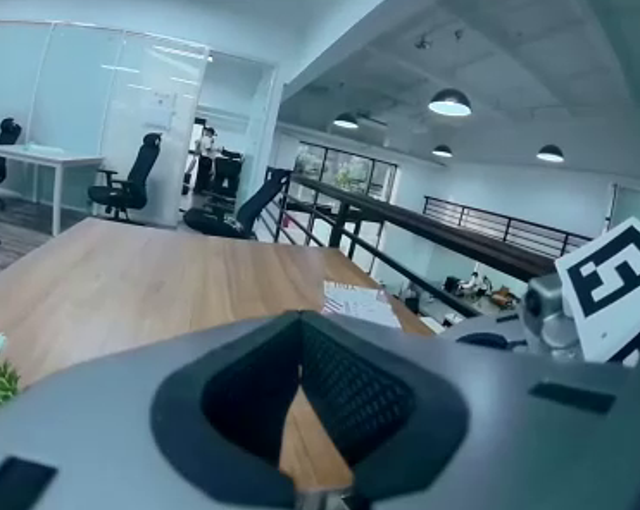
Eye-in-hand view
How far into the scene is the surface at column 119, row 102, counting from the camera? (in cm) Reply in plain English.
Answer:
The distance between the lens and the surface at column 119, row 102 is 213.9 centimetres.
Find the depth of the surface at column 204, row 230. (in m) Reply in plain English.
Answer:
The surface at column 204, row 230 lies at roughly 2.085 metres from the camera.
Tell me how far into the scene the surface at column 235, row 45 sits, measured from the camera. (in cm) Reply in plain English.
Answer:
The z-distance from the camera to the surface at column 235, row 45 is 230.9 centimetres.
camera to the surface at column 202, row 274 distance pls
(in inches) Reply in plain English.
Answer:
The surface at column 202, row 274 lies at roughly 26.0 inches from the camera.
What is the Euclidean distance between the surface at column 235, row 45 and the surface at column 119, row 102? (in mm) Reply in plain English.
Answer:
The actual distance between the surface at column 235, row 45 and the surface at column 119, row 102 is close to 1590 millimetres.
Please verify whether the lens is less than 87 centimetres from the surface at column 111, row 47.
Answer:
No
